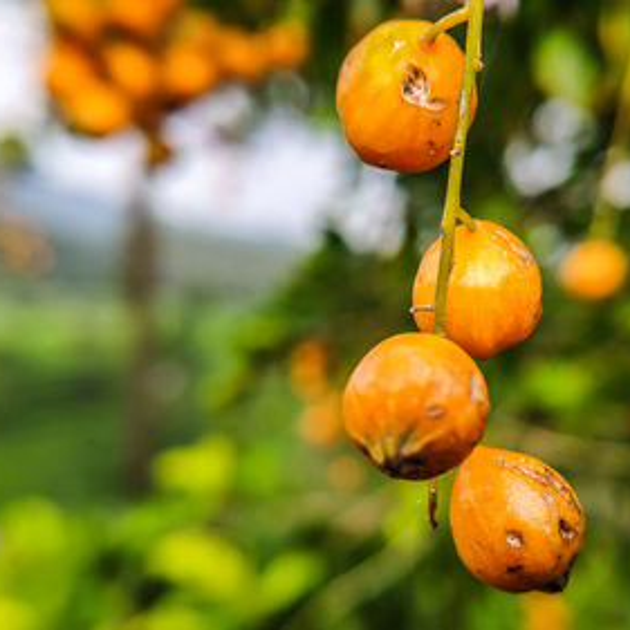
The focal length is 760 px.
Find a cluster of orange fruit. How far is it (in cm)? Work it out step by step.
Pixel: (485, 317)
Edges: (386, 25), (507, 590)
Apparent span = sqrt((507 - 386)^2 + (590 - 25)^2) = 578 px
True span ≈ 4.5 cm
Depth = focal length * true span / apparent span = 760 * 4.5 / 578 = 5.9 cm
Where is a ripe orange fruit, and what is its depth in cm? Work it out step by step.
Pixel: (402, 97)
Edges: (397, 169), (406, 21)
Apparent span = sqrt((406 - 397)^2 + (169 - 21)^2) = 148 px
True span ≈ 1.2 cm
Depth = focal length * true span / apparent span = 760 * 1.2 / 148 = 6.2 cm
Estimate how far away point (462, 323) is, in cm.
5.9
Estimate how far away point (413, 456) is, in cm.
5.3
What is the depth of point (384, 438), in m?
0.054
